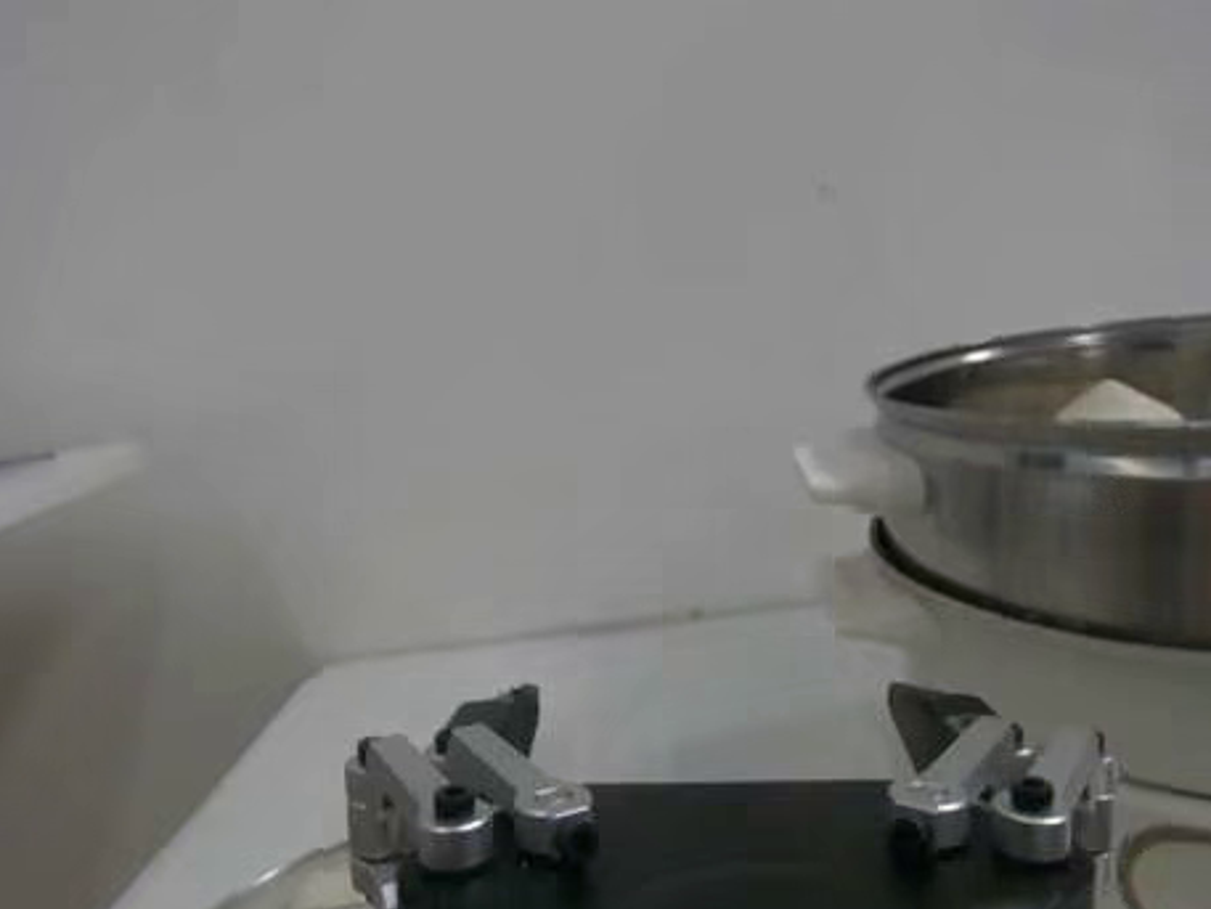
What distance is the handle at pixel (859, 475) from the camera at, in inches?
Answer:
approx. 13.8 in
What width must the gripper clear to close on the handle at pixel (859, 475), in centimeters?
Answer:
approx. 5.0 cm
